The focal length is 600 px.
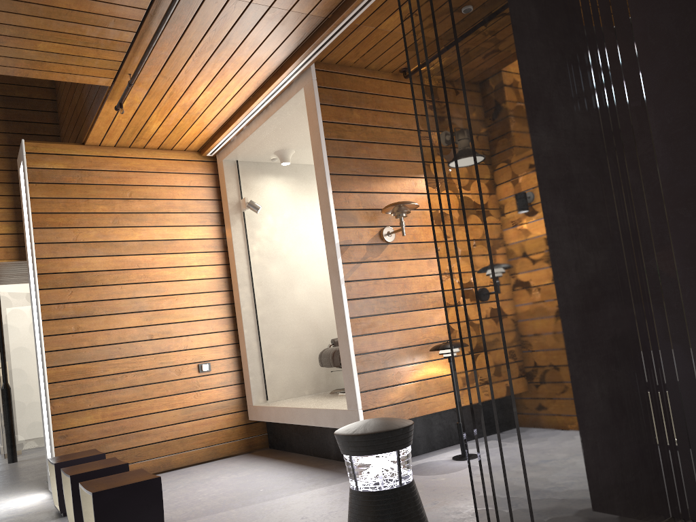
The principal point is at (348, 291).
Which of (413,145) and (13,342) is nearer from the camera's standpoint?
(413,145)

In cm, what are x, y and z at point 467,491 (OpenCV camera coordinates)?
(70, 117, 351)

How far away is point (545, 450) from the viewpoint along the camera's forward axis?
1736mm

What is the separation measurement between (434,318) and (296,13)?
2.42 metres

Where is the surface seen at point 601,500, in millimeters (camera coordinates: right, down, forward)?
(775, 639, 1837)

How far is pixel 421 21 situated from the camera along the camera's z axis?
1909 millimetres

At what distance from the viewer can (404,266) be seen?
4679 mm

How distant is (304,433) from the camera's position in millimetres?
5388

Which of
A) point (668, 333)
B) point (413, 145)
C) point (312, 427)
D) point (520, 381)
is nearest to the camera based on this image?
point (520, 381)

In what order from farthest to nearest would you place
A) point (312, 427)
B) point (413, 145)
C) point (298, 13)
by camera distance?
point (312, 427)
point (413, 145)
point (298, 13)

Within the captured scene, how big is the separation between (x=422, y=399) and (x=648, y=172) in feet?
8.95

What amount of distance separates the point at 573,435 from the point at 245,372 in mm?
4462

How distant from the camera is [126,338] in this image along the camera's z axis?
17.9 feet

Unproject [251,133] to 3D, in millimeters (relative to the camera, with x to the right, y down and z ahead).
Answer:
(-865, -1416, 5411)

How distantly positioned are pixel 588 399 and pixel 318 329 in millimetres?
4593

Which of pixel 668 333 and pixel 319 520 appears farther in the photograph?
pixel 319 520

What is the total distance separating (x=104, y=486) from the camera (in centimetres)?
314

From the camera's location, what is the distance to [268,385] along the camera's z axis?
5947 mm

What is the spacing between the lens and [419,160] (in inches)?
194

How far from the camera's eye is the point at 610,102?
2167 millimetres

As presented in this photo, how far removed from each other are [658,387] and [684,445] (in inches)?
9.4

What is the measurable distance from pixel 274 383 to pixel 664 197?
4254 mm

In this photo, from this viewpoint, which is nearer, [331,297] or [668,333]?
[668,333]
